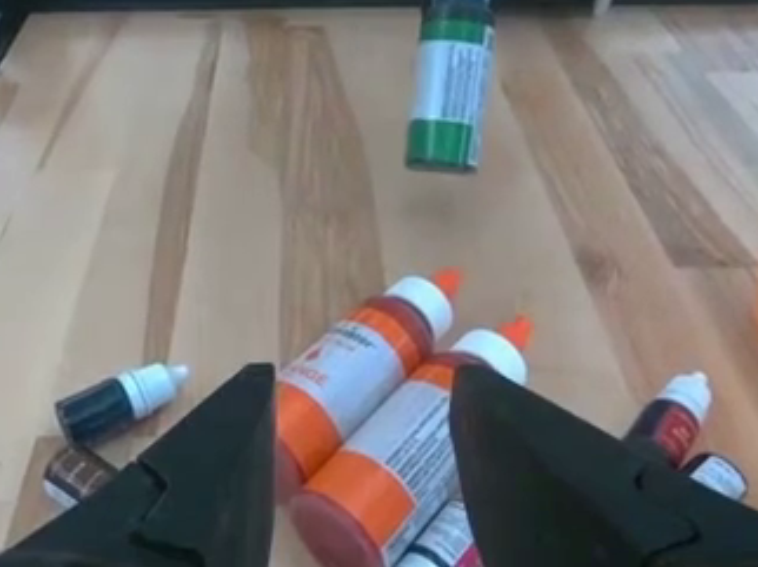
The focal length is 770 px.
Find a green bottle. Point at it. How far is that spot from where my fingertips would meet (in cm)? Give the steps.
Where the fingertips would meet: at (365, 389), depth ≈ 10.9 cm
Green bottle: at (443, 139), depth ≈ 33.0 cm
Forward = object depth - fingertip depth = 33.0 - 10.9 = 22.1 cm
Right of the fingertips ≈ 5.5 cm
Down from the fingertips ≈ -7.0 cm
Straight-line distance = √(forward² + right² + down²) = √(22.1² + 5.5² + (-7.0)²) = 23.8 cm
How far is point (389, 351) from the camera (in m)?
0.265
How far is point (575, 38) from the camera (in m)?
0.522
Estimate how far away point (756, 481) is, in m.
0.260
